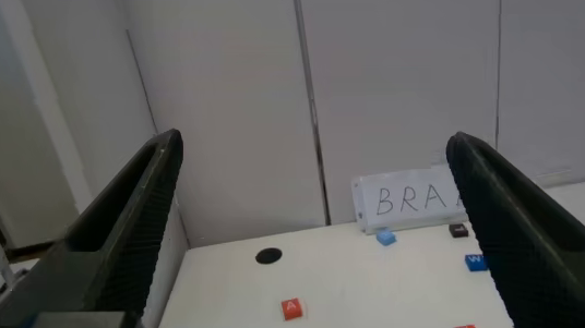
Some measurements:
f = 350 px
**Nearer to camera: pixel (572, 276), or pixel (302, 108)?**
pixel (572, 276)

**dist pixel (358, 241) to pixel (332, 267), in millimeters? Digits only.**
102

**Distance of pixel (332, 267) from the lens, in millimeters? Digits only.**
704

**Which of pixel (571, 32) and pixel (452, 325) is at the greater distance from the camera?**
pixel (571, 32)

